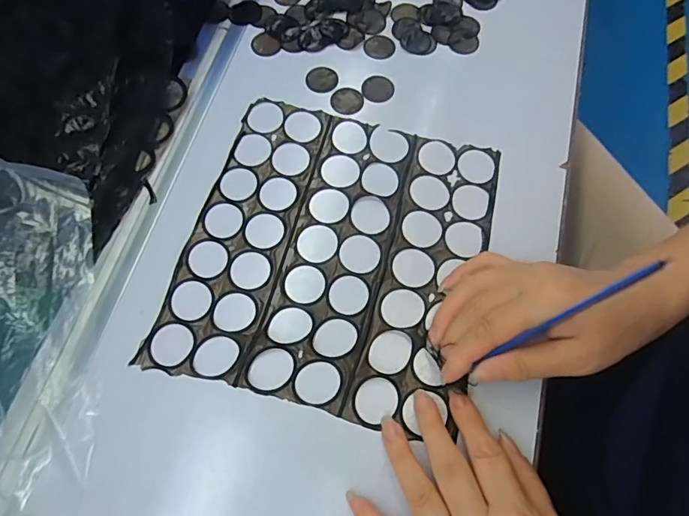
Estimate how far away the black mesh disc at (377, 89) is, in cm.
42.1
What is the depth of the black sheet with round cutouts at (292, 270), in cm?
36.3
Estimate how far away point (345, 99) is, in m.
0.412
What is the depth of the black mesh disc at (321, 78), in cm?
42.4
